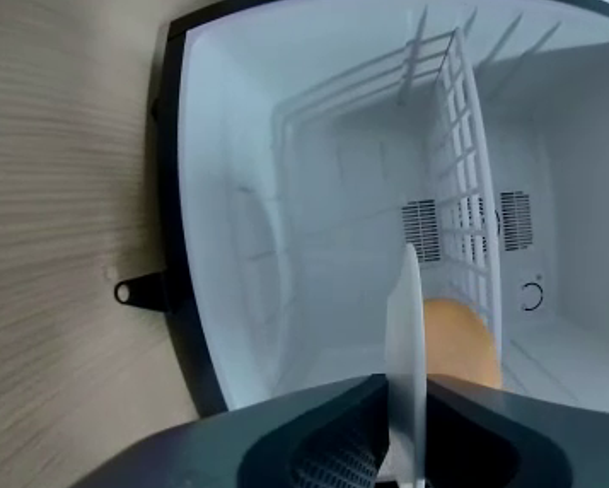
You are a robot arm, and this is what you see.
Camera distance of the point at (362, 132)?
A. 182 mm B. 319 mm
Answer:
B
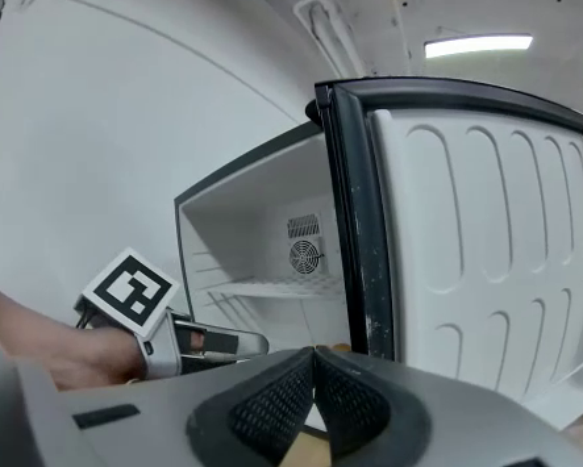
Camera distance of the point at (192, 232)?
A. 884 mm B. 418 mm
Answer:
B
